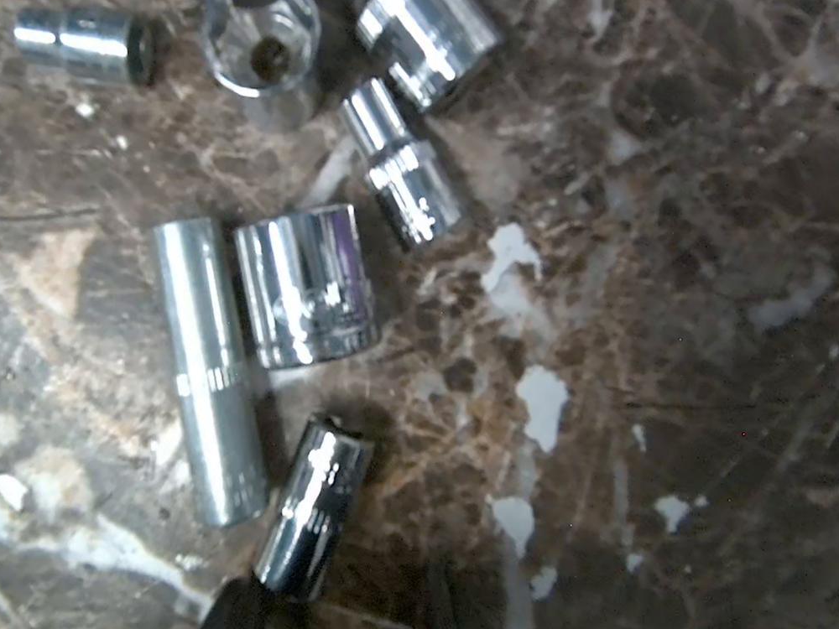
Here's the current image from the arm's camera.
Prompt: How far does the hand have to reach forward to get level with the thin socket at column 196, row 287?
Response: ~1.4 centimeters

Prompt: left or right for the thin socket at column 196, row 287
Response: left

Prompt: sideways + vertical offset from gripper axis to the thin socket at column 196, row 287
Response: left by 2.2 centimeters and up by 4.7 centimeters

